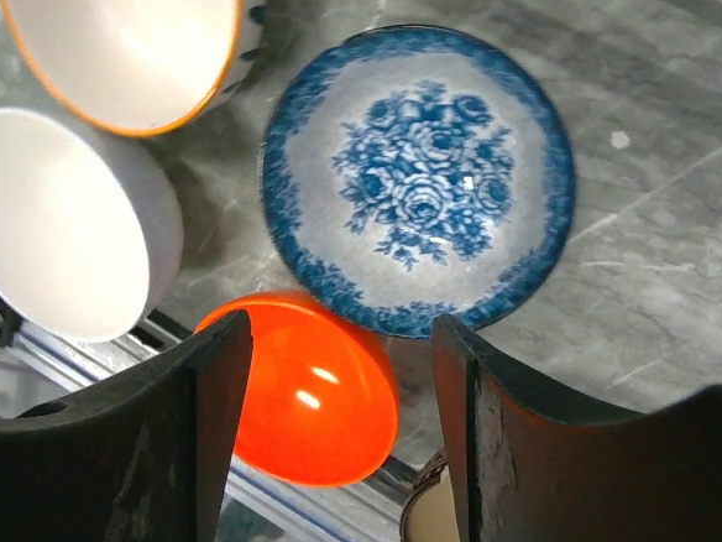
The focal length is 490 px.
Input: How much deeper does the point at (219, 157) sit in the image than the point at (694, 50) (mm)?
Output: Behind the point at (694, 50), at a greater camera distance, sits the point at (219, 157), by 77 mm.
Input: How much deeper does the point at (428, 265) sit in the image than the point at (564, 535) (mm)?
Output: Behind the point at (564, 535), at a greater camera distance, sits the point at (428, 265), by 164 mm.
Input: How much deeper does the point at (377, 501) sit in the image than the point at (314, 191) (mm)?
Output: Behind the point at (314, 191), at a greater camera distance, sits the point at (377, 501), by 117 mm.
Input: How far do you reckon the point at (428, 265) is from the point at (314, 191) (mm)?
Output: The straight-line distance between the point at (428, 265) and the point at (314, 191) is 62 mm.
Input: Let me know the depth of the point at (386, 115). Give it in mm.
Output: Relative to the camera, the point at (386, 115) sits at a depth of 210 mm.
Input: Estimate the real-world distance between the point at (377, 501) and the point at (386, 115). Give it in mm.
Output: The 3D distance between the point at (377, 501) and the point at (386, 115) comes to 256 mm.
